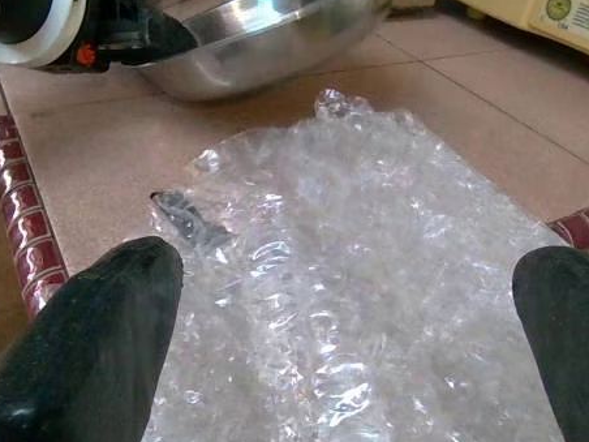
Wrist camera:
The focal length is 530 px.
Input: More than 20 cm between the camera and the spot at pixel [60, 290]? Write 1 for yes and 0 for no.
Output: 0
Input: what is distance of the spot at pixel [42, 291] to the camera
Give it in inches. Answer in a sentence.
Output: The z-distance from the camera to the spot at pixel [42, 291] is 7.3 in.
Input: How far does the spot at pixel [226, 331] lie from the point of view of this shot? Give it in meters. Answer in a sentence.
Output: In camera coordinates, the spot at pixel [226, 331] has a depth of 0.133 m.
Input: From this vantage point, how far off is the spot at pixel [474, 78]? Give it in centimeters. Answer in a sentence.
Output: Along the camera's viewing axis, the spot at pixel [474, 78] is 37.5 cm out.
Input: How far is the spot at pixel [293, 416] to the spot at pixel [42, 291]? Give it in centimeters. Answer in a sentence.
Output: The actual distance between the spot at pixel [293, 416] and the spot at pixel [42, 291] is close to 11.2 cm.
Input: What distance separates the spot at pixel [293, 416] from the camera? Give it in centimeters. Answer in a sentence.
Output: The distance from the camera to the spot at pixel [293, 416] is 12.0 cm.
